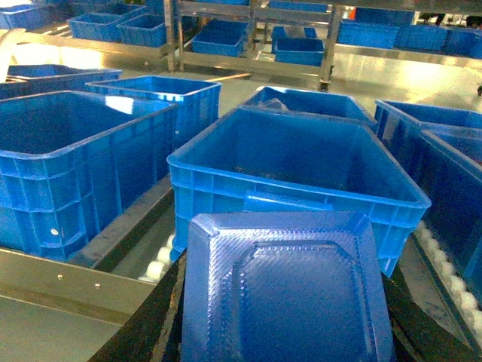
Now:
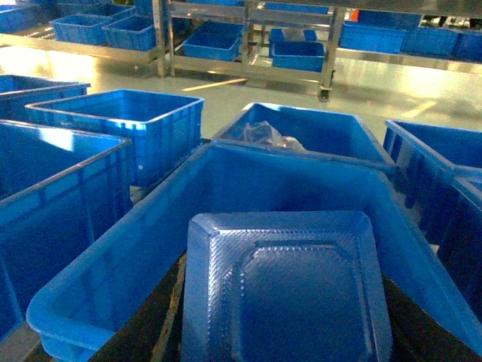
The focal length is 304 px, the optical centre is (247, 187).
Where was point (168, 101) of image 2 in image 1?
[191, 85]
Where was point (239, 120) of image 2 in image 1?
[253, 98]
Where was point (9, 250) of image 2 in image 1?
[116, 161]
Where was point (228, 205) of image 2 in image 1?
[249, 157]
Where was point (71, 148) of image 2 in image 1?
[129, 112]
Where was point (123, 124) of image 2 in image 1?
[165, 97]
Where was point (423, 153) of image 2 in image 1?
[401, 118]
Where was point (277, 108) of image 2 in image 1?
[284, 91]
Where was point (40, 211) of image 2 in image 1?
[130, 141]
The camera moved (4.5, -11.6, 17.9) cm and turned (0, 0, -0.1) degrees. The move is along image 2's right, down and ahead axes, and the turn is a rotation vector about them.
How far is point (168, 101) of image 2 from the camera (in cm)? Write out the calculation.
Match in image 1: (191, 85)
Lens distortion: small
With the camera's turn undone = (191, 85) rotated by (0, 0, 0.1) degrees = (191, 85)
Disparity in x = 191 - 168 = 23 px
Pixels from centre = 191 - 247 = -56 px
Depth = (focal length * move right - pixels from centre * move ahead) / disparity = (304 * 4.5 - (-56) * 17.9) / 23 = (1368 - (-1002.4)) / 23 = 2370.4 / 23 = 103.1 cm
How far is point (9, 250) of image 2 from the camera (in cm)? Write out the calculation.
Match in image 1: (116, 161)
Lens distortion: small
With the camera's turn undone = (116, 161) rotated by (0, 0, 0.1) degrees = (116, 161)
Disparity in x = 116 - 9 = 107 px
Pixels from centre = 116 - 247 = -131 px
Depth = (focal length * move right - pixels from centre * move ahead) / disparity = (304 * 4.5 - (-131) * 17.9) / 107 = (1368 - (-2344.9)) / 107 = 3712.9 / 107 = 34.7 cm
